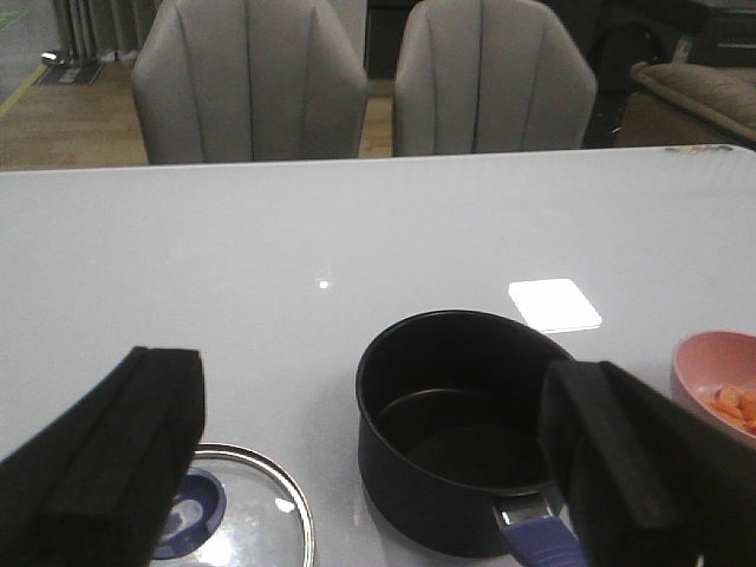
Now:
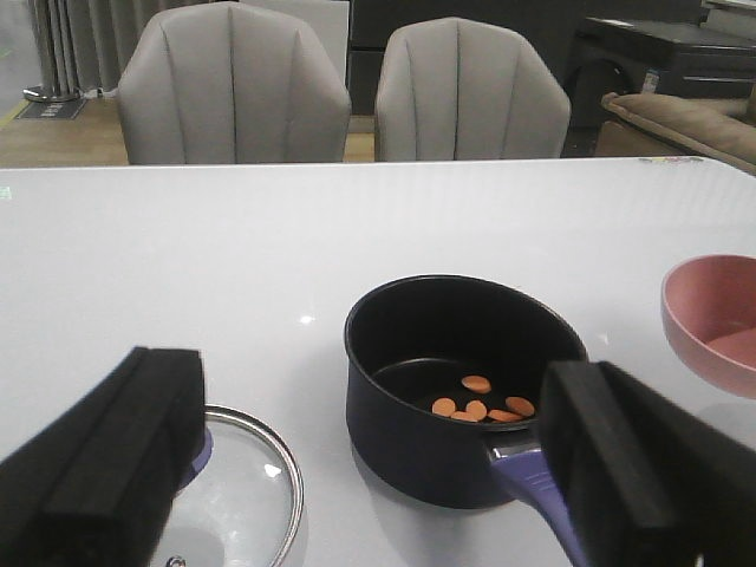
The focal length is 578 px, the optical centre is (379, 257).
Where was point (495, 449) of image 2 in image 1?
[504, 513]
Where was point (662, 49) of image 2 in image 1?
[695, 14]
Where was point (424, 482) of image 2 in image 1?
[433, 534]
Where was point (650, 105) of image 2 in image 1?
[680, 77]
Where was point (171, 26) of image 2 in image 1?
[186, 5]
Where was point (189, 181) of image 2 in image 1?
[205, 182]
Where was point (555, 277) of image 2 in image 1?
[573, 290]
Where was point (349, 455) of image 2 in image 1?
[360, 496]
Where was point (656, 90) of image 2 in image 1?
[688, 58]
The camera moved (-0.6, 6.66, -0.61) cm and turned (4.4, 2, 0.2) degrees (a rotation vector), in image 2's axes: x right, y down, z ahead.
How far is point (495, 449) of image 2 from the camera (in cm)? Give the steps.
Same point in image 1: (504, 513)
Lens distortion: small
With the camera's turn undone = (504, 513) rotated by (-4.4, -2, -0.2) degrees = (488, 566)
Parallax in y = 566 - 449 = 117 px
Pixels from centre = 566 - 257 = 309 px
Depth = (focal length * move down - pixels from centre * move ahead) / parallax = (578 * 6.66 - 309 * (-0.61)) / 117 = (3849.48 - (-188.49)) / 117 = 4037.97 / 117 = 34.5 cm
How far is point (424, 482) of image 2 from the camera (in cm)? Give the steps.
Same point in image 1: (433, 534)
Lens distortion: small
With the camera's turn undone = (433, 534) rotated by (-4.4, -2, -0.2) degrees = (416, 590)
Parallax in y = 590 - 482 = 108 px
Pixels from centre = 590 - 257 = 333 px
Depth = (focal length * move down - pixels from centre * move ahead) / parallax = (578 * 6.66 - 333 * (-0.61)) / 108 = (3849.48 - (-203.13)) / 108 = 4052.61 / 108 = 37.5 cm
